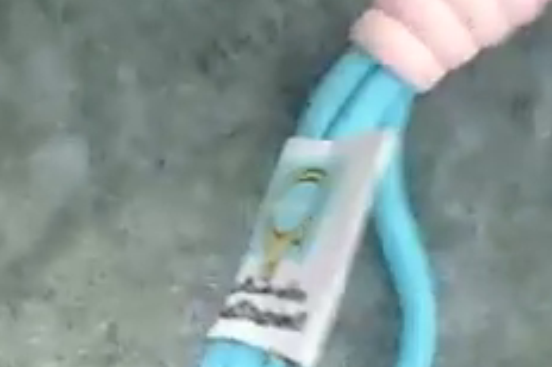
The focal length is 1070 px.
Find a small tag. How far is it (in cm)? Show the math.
Position in the image: (281, 306)
Edge pixels: (262, 349), (346, 139)
Size in pixels = sqrt((346 - 262)^2 + (349 - 139)^2) = 226 px
Physical size: about 3.1 cm
Distance = focal length * physical size / size in pixels = 1070 * 3.1 / 226 = 14.7 cm
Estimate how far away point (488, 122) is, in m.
0.157
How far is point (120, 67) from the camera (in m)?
0.151
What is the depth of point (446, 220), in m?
0.161
